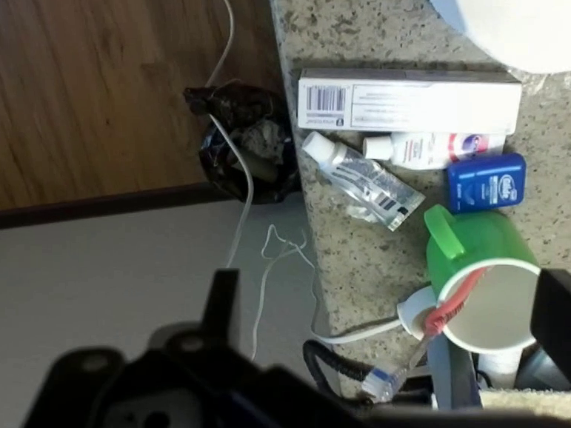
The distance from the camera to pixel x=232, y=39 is 125.1 cm.
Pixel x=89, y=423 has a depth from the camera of 8.9 cm.
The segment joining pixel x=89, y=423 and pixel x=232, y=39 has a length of 124.3 cm.
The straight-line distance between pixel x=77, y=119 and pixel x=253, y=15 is 52.1 cm.
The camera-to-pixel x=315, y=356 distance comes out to 54.4 cm.
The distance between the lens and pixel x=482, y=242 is 37.1 cm.
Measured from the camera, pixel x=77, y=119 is 137.8 cm away.
